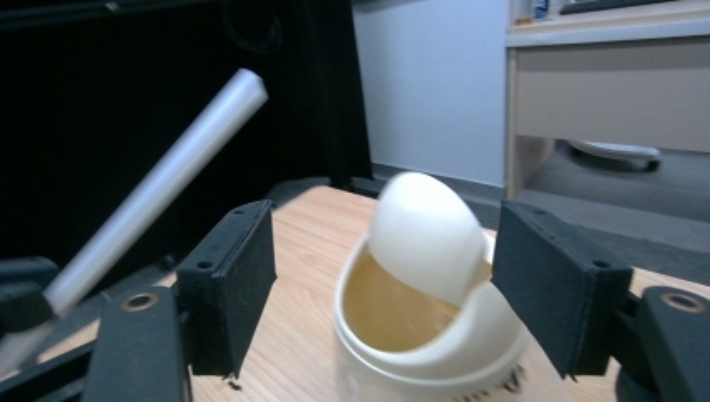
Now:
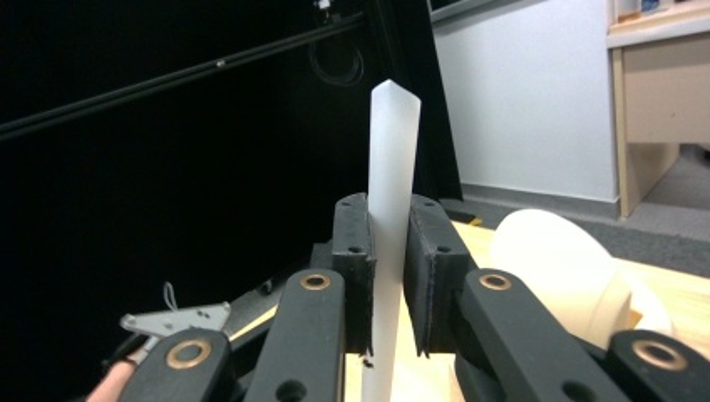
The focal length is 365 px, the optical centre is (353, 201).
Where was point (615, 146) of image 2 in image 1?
[506, 137]
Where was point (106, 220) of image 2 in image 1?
out of view
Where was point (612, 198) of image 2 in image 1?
[501, 183]
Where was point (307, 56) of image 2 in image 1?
[220, 14]
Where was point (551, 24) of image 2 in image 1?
[461, 17]
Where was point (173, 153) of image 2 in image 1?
[48, 106]
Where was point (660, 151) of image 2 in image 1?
[540, 145]
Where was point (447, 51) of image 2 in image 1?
[367, 30]
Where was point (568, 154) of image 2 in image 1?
[468, 142]
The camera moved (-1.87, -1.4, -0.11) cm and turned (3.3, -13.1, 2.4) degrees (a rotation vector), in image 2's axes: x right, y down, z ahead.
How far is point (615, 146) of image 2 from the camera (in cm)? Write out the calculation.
Match in image 1: (506, 137)
Lens distortion: small
Without the rotation = (506, 137) rotated by (-3.3, 13.1, -2.4) degrees = (612, 142)
Parallax in y = 142 − 146 = -4 px, too small to triangulate
Depth ≈ 134.8 cm
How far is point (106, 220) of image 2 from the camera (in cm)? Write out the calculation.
Match in image 1: out of view, so can't triangulate
Depth ≈ 115.7 cm
